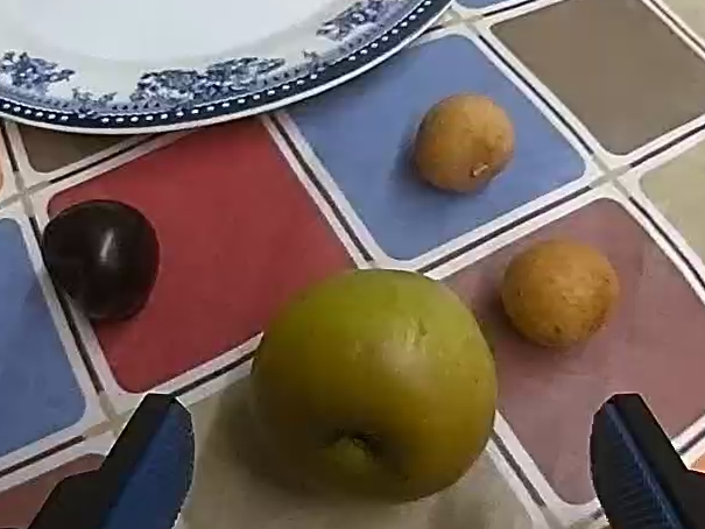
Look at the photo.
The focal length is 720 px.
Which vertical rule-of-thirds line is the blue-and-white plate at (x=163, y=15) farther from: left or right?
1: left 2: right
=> 2
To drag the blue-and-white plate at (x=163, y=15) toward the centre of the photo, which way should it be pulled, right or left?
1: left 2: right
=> 2
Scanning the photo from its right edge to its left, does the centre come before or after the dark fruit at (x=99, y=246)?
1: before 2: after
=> 1
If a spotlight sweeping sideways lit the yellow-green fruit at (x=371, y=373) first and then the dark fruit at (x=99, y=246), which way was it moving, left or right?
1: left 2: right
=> 1
